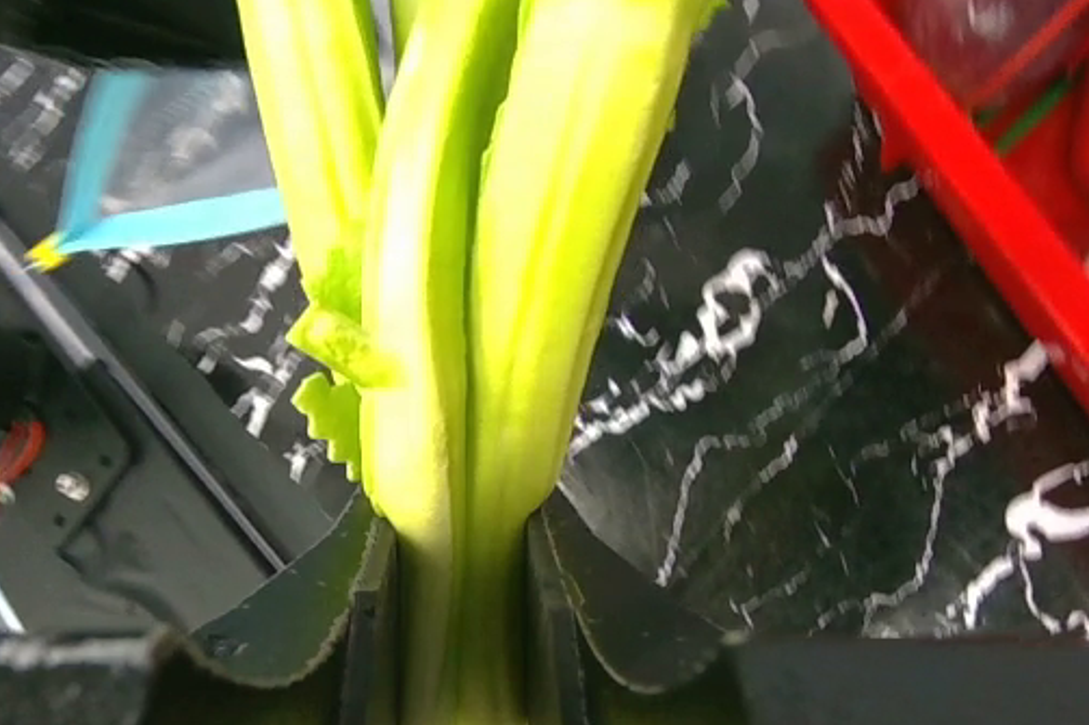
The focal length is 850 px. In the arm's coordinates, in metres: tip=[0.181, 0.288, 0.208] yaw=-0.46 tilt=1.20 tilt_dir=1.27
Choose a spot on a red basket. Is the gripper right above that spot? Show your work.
Red basket: pixel (1031, 234)
Going straight down, the gripper lands at: (463, 489)
Gap right in the image: about 0.119 m
Gap up in the image: about 0.078 m
Image right, in the arm's axes = (cos(yaw), sin(yaw)) = (cos(-0.46), sin(-0.46)) = (0.896, -0.444)
Image up, in the arm's axes = (-sin(yaw), cos(yaw)) = (0.444, 0.896)
Move = gap right * image right + gap up * image up = 0.119 * (0.896, -0.444) + 0.078 * (0.444, 0.896) = (0.141, 0.017) m
New position = tip + move = (0.181, 0.288) + (0.141, 0.017) = (0.322, 0.305) m
Distance to move = sqrt(0.141^2 + 0.017^2) = 0.142 m
Lined up (within 0.02 m)? 0.142 >= 0.02, so no
